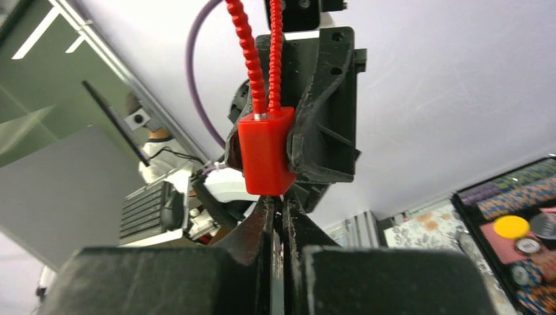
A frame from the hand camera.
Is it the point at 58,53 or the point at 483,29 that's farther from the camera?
The point at 58,53
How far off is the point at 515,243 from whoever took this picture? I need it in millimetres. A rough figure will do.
475 millimetres
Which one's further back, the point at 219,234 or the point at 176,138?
The point at 219,234
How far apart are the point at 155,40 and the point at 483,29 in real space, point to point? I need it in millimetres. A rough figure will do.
708 millimetres
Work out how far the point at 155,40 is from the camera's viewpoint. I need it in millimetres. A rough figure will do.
661 millimetres
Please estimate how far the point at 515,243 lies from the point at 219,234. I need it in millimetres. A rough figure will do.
842 millimetres
